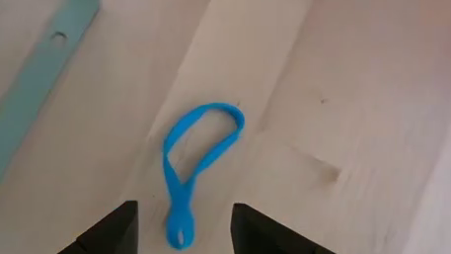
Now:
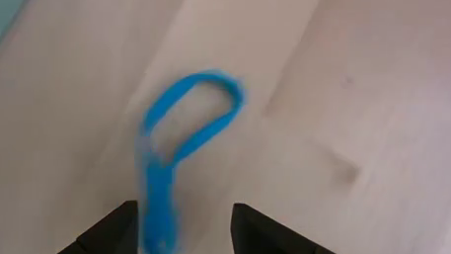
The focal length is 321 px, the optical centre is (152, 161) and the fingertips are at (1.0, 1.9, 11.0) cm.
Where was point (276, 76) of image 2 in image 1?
[267, 101]
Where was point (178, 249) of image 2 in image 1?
[194, 240]
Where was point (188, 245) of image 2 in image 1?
[202, 237]
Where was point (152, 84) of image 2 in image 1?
[169, 113]
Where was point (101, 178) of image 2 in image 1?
[132, 189]
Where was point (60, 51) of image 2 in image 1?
[97, 93]
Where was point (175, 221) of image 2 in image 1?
[191, 217]
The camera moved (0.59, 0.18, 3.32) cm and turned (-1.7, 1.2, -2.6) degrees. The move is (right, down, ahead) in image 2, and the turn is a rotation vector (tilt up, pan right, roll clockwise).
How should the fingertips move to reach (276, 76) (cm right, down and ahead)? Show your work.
In image 1: (267, 101)
Lens distortion: small
With the camera's turn undone = (267, 101) rotated by (1.7, -1.2, 2.6) degrees = (263, 97)
Shift in y = 97 - 76 = 21 px
Pixels from centre = 97 - 161 = -64 px
Depth = (focal length × move down - pixels from centre × move ahead) / shift = (321 × 0.18 - (-64) × 3.32) / 21 = (57.78 - (-212.48)) / 21 = 270.26 / 21 = 12.9 cm
Right of the camera = (x - centre x) × depth / focal length = (276 - 152) × 12.9 / 321 = 5.0 cm
Down from the camera = (y - centre y) × depth / focal length = (76 - 161) × 12.9 / 321 = -3.4 cm
From the fingertips = (right, down, depth) - fingertips = (5.0, -3.4, 12.9) - (1.0, 1.9, 11.0) = (4.0, -5.3, 1.9) cm
Between the fingers? no
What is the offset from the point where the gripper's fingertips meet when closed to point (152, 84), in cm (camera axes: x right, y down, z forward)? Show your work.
In image 1: (169, 113)
Lens distortion: small
With the camera's turn undone = (169, 113) rotated by (1.7, -1.2, 2.6) degrees = (165, 104)
Shift in y = 104 - 84 = 20 px
Pixels from centre = 104 - 161 = -57 px
Depth = (focal length × move down - pixels from centre × move ahead) / shift = (321 × 0.18 - (-57) × 3.32) / 20 = (57.78 - (-189.24)) / 20 = 247.02 / 20 = 12.4 cm
Right of the camera = (x - centre x) × depth / focal length = (152 - 152) × 12.4 / 321 = 0.0 cm
Down from the camera = (y - centre y) × depth / focal length = (84 - 161) × 12.4 / 321 = -3.0 cm
From the fingertips = (right, down, depth) - fingertips = (0.0, -3.0, 12.4) - (1.0, 1.9, 11.0) = (-1.0, -4.9, 1.4) cm
Between the fingers? no
